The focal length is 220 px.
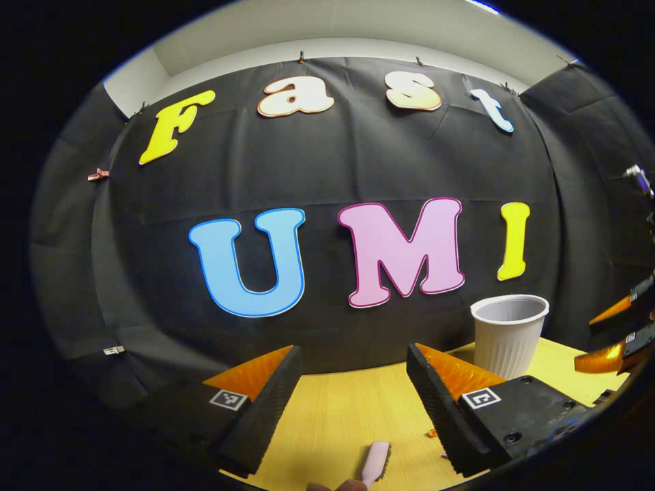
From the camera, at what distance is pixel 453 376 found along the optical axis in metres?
0.08

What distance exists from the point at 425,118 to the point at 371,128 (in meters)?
0.18

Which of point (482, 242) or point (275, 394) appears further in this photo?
point (482, 242)

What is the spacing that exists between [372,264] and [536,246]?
67.9 cm

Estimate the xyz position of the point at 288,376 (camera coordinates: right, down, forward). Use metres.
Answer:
(-0.025, 0.086, 0.104)

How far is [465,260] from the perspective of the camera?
0.54 m

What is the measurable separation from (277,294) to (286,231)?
178 mm

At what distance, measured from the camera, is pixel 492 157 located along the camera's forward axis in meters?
0.51

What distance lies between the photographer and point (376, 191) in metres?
0.51

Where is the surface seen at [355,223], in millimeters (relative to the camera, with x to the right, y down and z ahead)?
(66, -60, 516)

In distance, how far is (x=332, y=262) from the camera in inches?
20.75

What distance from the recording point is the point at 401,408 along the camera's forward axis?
38.7cm

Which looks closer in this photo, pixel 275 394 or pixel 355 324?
pixel 275 394

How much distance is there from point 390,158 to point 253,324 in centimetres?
61.5

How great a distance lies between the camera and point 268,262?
0.51 m

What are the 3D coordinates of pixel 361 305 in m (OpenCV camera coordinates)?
(0.085, 0.177, 0.538)

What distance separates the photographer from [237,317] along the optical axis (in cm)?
52.7

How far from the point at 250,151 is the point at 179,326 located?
618 mm

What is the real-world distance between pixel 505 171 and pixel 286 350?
32.31 inches

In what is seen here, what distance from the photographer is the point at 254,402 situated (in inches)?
2.55
